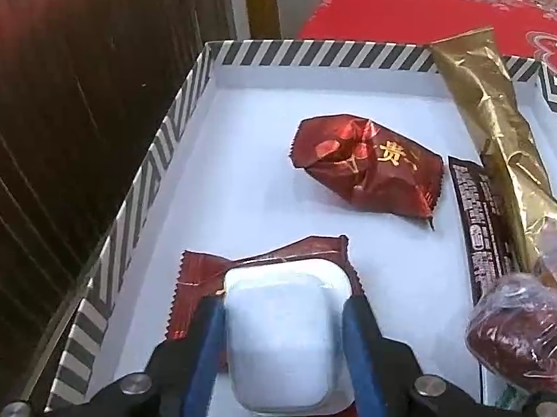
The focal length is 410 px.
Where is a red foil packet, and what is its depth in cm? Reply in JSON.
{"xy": [366, 166], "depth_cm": 18.2}
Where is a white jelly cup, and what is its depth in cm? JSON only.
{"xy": [282, 339], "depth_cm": 11.4}
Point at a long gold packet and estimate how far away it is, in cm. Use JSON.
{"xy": [499, 133], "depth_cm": 16.6}
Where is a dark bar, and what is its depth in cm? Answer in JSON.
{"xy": [483, 226], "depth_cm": 16.8}
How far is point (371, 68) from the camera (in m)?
0.243
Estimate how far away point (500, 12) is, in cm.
37.2
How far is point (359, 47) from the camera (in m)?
0.235
